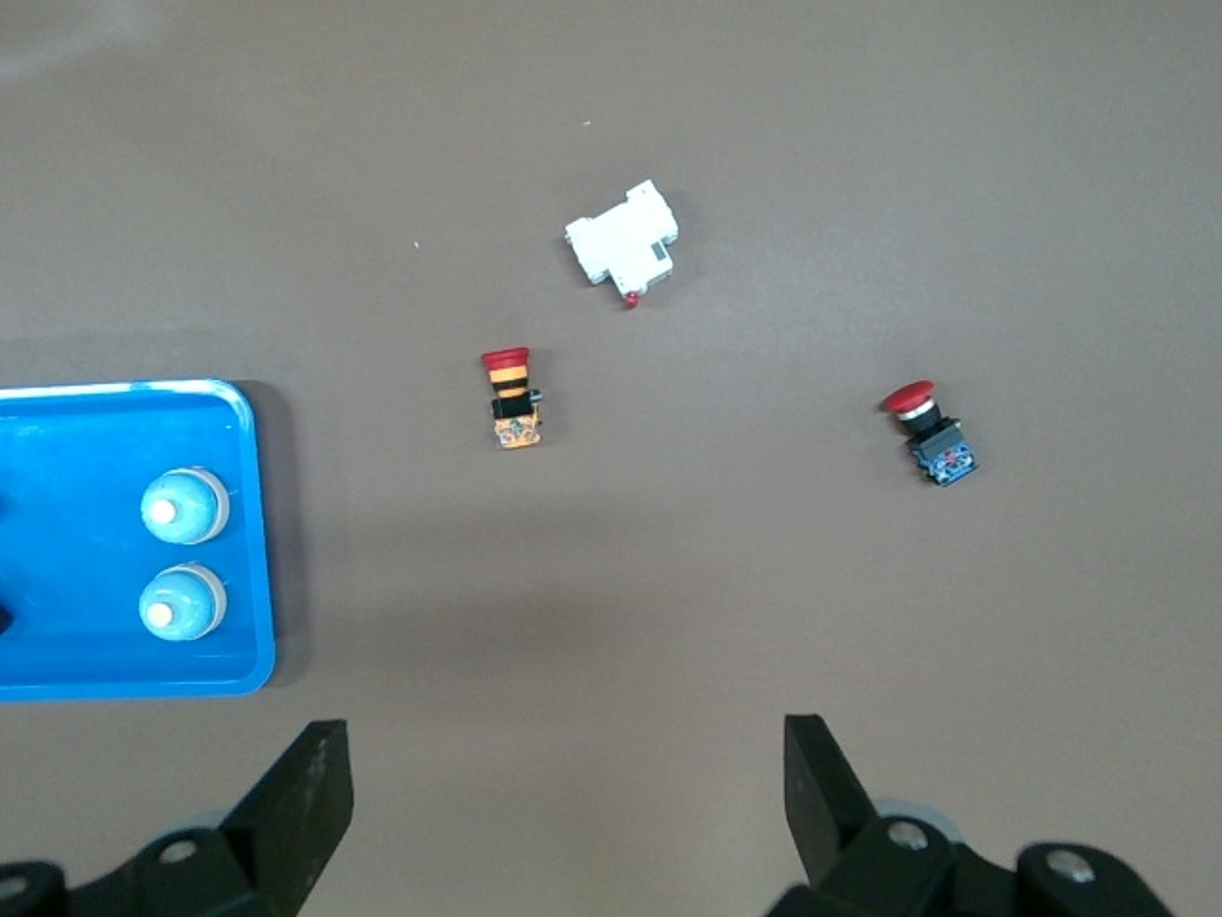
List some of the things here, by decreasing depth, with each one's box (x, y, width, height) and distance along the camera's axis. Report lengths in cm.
blue tray: [0, 380, 275, 321]; 63.7 cm
blue bottle: [139, 564, 88, 78]; 59.6 cm
blue bottle: [141, 468, 88, 76]; 58.5 cm
white plastic part: [565, 180, 113, 118]; 55.4 cm

